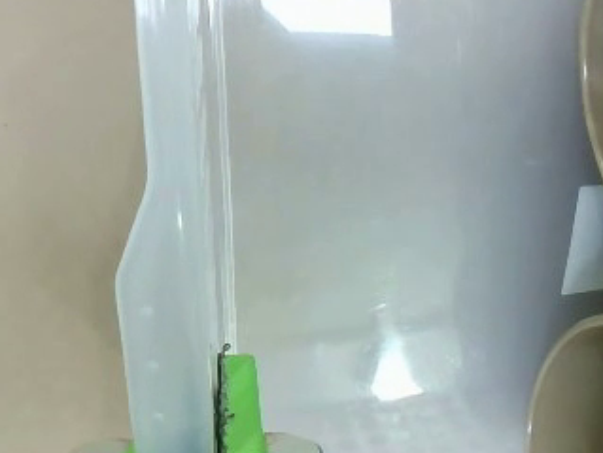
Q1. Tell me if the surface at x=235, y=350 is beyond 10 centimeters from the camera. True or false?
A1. true

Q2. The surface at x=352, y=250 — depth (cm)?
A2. about 20.7 centimeters

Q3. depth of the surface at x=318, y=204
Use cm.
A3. about 20.2 centimeters

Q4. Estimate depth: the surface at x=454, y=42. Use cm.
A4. about 18.9 centimeters

